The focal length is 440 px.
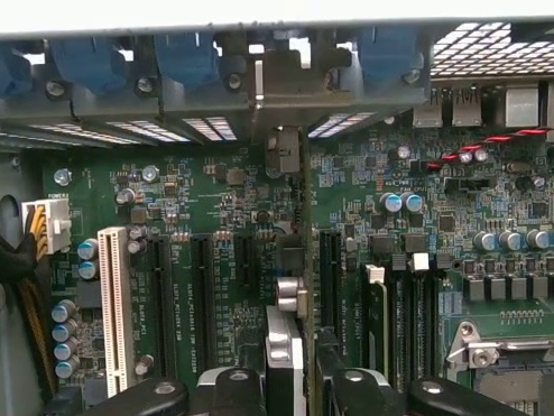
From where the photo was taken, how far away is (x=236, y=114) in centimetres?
11.4

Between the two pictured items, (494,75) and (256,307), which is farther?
(256,307)

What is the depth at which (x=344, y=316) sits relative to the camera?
217 millimetres

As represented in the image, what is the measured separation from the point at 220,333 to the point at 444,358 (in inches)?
4.40

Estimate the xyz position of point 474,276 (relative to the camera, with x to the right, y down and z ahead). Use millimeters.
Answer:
(97, 34, 219)

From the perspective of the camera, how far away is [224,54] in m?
0.099

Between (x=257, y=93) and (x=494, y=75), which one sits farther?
(x=494, y=75)

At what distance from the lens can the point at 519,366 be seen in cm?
22.2

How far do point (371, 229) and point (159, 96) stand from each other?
0.140 meters

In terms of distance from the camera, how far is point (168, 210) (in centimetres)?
21.0

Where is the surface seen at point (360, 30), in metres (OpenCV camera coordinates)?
(0.017, -0.036, 0.089)

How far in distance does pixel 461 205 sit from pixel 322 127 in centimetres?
10.2

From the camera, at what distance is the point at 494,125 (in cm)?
20.0

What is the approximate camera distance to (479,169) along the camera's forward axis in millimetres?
214

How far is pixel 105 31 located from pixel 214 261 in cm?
16.1

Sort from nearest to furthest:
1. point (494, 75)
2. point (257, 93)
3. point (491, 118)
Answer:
1. point (257, 93)
2. point (494, 75)
3. point (491, 118)

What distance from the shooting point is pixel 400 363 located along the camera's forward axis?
0.219 metres

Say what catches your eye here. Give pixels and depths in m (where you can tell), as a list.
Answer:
- CPU socket [525,364]: 0.222 m
- blue latches [183,61]: 0.089 m
- gpu [289,358]
